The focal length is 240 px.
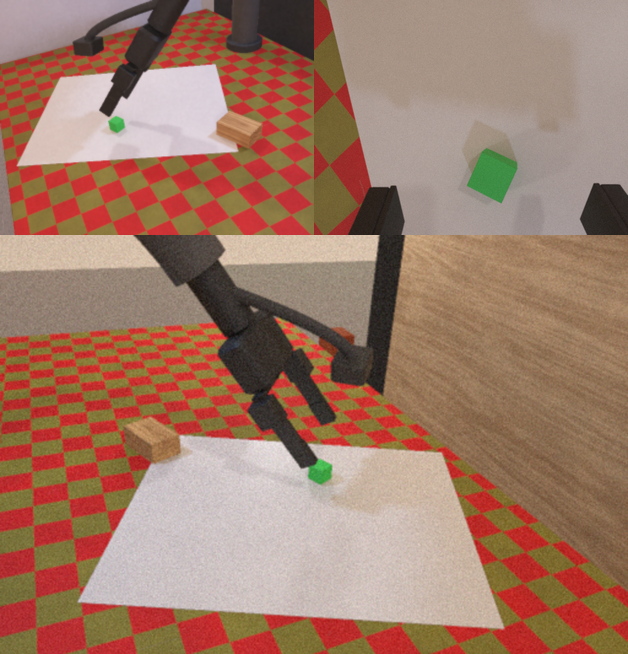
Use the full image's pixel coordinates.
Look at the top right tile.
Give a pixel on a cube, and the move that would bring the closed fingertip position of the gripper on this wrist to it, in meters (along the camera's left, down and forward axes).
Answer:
(492, 175), offset (-0.003, -0.003, 0.033)

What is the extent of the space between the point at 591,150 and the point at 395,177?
124mm

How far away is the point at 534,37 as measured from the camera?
0.143m

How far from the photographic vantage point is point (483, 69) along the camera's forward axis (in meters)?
0.149

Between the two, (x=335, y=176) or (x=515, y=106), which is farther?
(x=335, y=176)

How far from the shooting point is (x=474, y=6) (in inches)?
5.94

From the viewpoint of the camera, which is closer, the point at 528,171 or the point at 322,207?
the point at 528,171

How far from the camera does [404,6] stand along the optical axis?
160 mm

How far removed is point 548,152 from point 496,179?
0.038 meters

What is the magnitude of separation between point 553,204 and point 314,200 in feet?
0.541

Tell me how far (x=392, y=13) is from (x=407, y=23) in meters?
0.013

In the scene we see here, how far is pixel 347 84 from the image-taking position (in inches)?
6.56

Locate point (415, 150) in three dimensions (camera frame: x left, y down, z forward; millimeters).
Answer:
(37, 22, 156)

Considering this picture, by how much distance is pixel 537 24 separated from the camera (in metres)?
0.143

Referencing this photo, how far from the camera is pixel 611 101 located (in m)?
0.135

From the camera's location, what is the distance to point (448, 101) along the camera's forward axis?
0.153m

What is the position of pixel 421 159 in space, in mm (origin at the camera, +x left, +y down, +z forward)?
(33, 28, 155)
